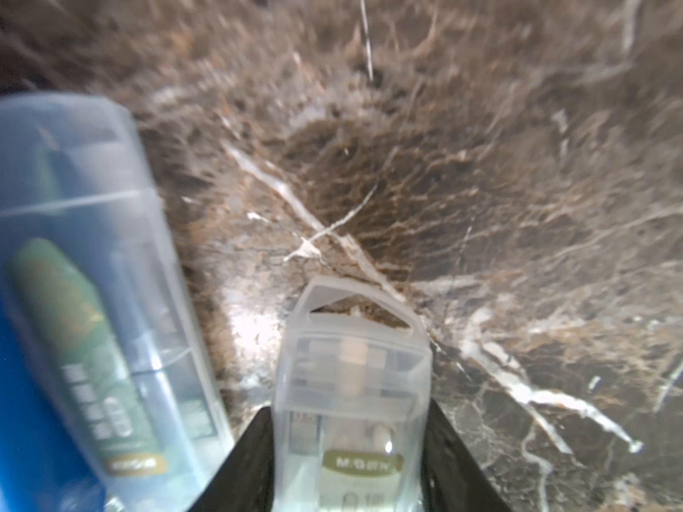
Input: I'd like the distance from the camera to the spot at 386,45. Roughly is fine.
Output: Its depth is about 7 cm.
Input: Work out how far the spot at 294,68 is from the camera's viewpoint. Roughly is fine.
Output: About 7 cm.
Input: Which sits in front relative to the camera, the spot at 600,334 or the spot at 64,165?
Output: The spot at 64,165 is the nearer one.
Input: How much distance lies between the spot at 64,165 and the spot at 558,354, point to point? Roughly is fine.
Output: That's roughly 15 cm.
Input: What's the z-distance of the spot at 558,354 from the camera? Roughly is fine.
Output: The camera is 9 cm from the spot at 558,354.
